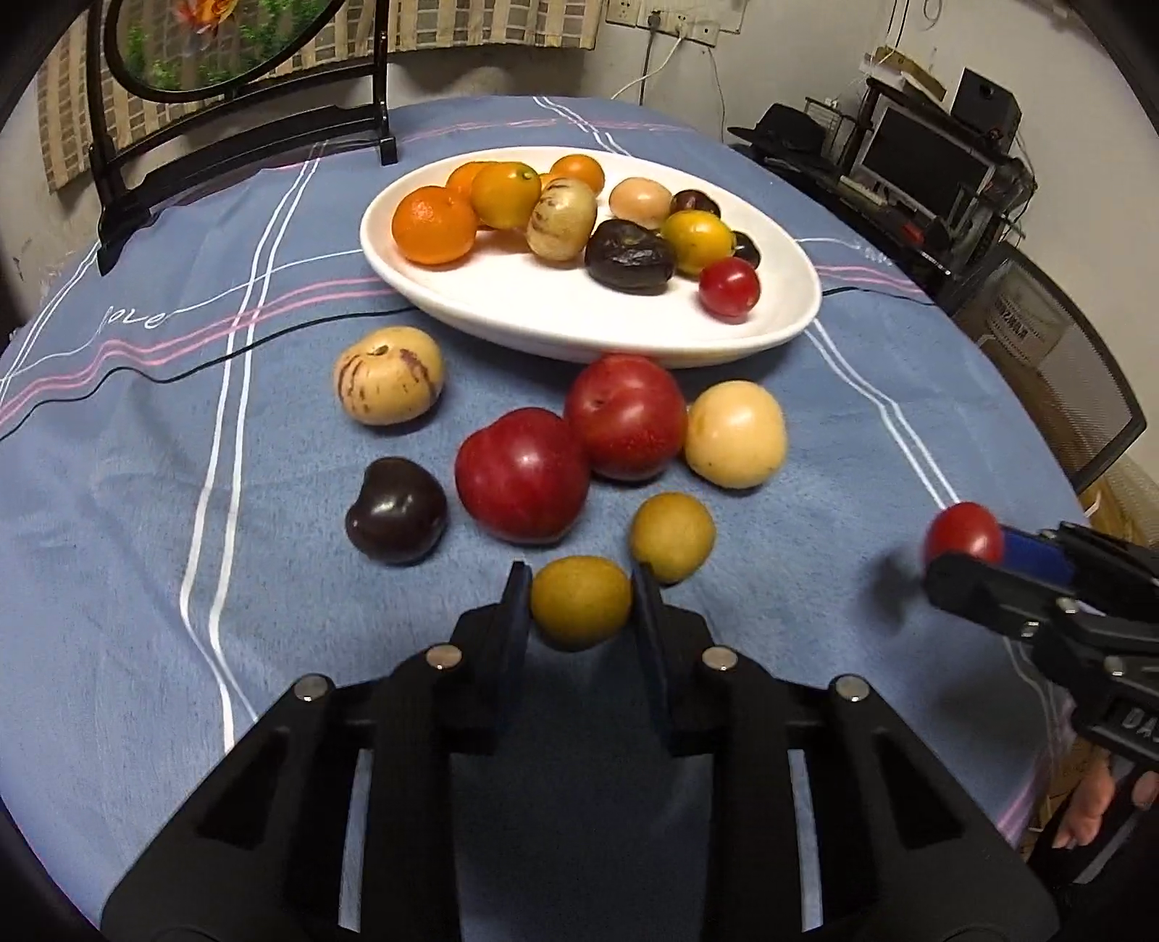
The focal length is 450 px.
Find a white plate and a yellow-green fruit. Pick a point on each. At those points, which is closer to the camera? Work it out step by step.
White plate: at (500, 296), depth ~ 19.7 cm
Yellow-green fruit: at (674, 531), depth ~ 12.3 cm
Depths: 12.3 < 19.7
Closer: yellow-green fruit
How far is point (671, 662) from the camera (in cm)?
7.9
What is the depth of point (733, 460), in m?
0.140
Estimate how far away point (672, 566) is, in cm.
12.2
